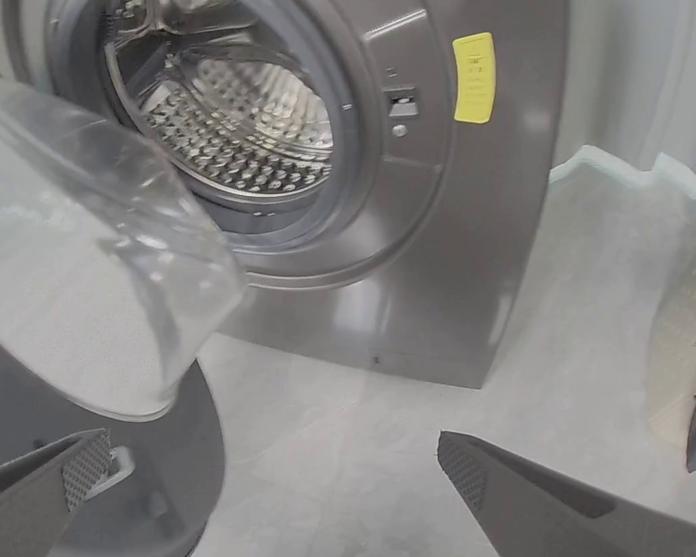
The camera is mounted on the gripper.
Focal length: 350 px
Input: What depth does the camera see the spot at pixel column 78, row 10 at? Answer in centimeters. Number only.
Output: 17.6
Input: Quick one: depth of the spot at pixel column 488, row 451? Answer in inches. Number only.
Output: 3.5
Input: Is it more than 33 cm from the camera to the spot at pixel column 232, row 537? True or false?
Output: True.
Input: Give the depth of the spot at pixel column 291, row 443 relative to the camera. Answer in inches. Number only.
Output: 21.3
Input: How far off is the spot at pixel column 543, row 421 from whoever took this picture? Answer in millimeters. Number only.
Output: 493
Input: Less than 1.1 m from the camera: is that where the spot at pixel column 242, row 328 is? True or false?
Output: True.
